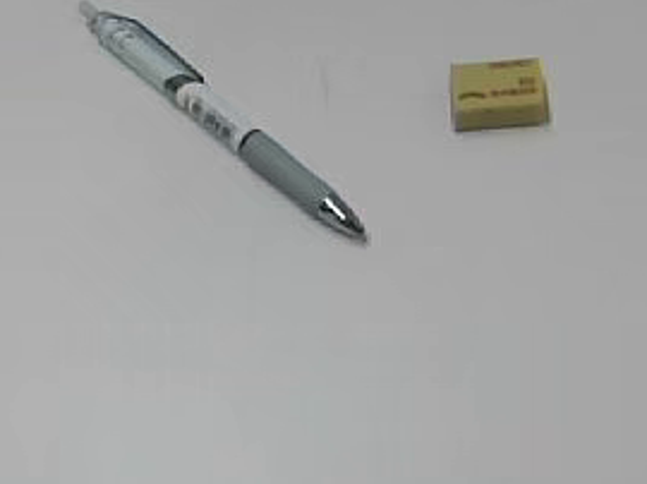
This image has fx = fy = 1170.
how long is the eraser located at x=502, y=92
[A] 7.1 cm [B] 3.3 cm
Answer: [B]
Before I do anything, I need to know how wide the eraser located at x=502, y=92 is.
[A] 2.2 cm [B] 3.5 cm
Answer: [A]
